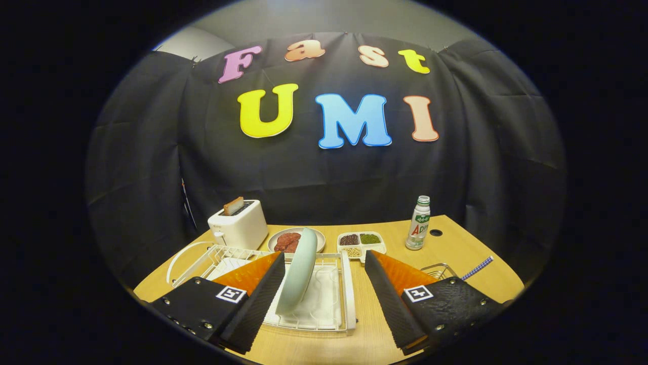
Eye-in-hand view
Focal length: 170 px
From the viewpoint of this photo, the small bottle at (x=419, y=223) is 434 mm away.
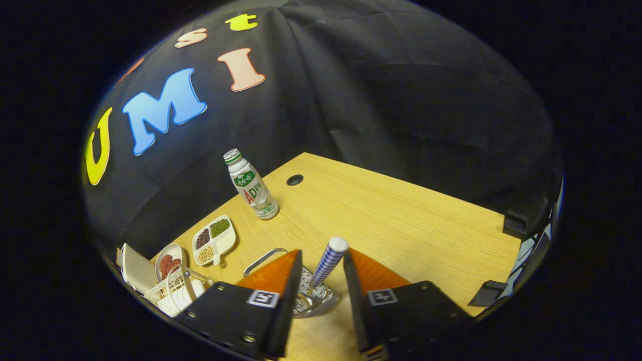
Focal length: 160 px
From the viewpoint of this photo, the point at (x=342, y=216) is 345 mm away.
